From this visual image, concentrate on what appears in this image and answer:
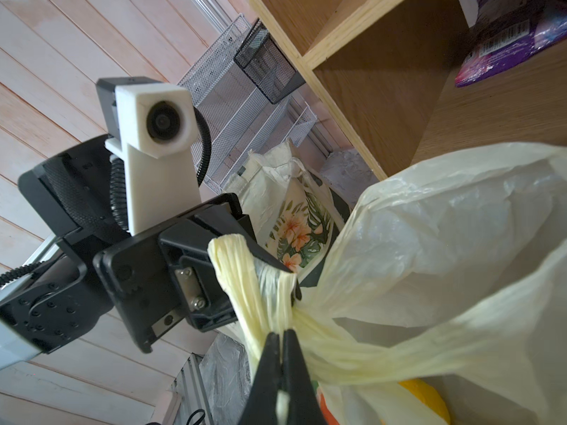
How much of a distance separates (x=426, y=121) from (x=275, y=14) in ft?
0.651

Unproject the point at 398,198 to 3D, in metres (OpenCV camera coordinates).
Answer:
(0.062, -0.007, 0.130)

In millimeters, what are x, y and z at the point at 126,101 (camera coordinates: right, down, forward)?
(-75, -50, 112)

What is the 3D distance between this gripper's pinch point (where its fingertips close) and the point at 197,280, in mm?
65

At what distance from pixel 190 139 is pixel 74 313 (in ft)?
0.560

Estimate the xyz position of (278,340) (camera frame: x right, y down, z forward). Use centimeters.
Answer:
(-0.2, 4.3, 8.6)

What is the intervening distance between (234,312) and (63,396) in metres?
0.733

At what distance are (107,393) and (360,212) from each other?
0.789m

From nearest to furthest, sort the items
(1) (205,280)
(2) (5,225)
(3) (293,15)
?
1. (1) (205,280)
2. (3) (293,15)
3. (2) (5,225)

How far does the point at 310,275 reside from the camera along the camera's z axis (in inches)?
12.98

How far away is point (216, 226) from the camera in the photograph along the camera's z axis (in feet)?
0.453

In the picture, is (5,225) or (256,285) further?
(5,225)

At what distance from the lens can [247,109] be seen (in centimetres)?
56.8

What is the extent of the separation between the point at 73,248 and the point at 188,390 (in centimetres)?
56.8

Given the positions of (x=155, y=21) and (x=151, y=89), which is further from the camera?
(x=155, y=21)

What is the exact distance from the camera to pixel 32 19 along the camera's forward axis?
1.557 feet

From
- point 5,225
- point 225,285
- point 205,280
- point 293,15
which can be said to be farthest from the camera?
point 5,225

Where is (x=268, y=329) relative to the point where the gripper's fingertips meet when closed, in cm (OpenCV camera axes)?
(-0.3, -0.3, 0.6)

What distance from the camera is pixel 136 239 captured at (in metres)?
0.131

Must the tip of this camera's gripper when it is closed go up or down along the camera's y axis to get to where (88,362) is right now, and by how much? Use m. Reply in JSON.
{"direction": "down", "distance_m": 0.293}

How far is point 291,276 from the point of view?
109mm

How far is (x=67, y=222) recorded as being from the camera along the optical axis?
182 mm

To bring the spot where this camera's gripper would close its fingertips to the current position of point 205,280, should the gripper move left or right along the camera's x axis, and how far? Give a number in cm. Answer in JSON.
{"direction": "left", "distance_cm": 4.2}

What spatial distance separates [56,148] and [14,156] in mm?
72

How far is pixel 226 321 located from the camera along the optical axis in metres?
0.134

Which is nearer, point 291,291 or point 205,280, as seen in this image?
point 291,291

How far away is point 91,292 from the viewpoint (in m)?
0.189
